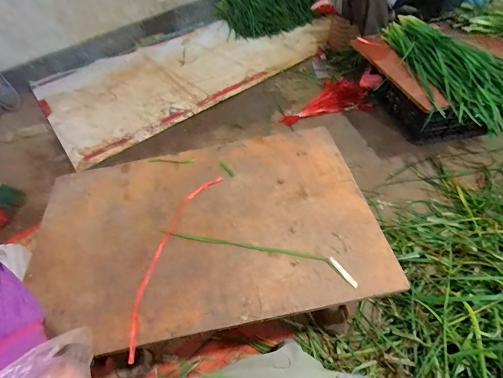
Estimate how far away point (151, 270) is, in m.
0.54
